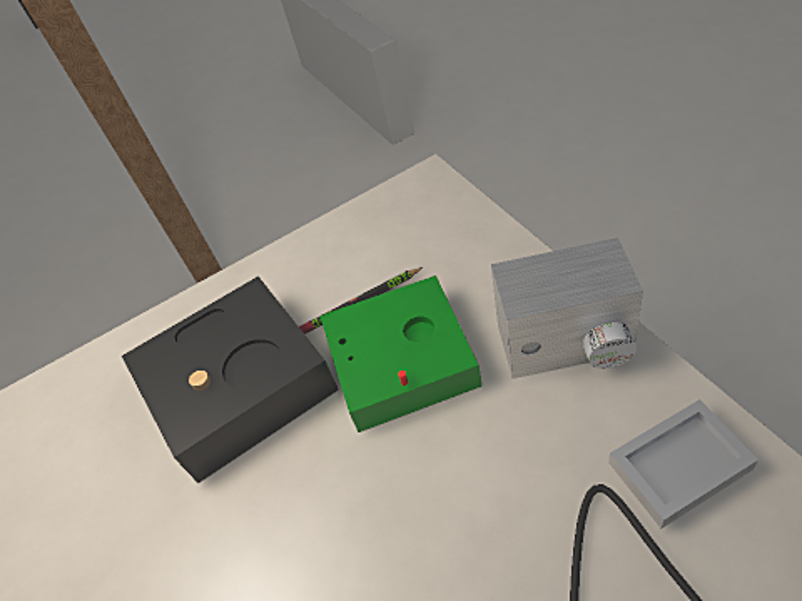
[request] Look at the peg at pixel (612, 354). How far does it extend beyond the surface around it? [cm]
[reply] 1.6
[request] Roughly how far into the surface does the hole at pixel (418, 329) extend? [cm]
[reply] 0.8
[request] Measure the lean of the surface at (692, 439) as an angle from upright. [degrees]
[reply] 90
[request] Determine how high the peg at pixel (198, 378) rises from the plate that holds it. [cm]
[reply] 0.7
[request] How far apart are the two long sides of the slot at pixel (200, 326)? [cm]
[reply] 2.1
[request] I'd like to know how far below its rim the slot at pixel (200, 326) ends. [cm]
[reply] 0.4
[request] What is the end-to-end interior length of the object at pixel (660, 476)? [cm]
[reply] 6.7
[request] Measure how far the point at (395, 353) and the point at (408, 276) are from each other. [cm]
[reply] 10.9
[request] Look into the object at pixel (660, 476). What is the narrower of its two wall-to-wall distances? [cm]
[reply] 4.3
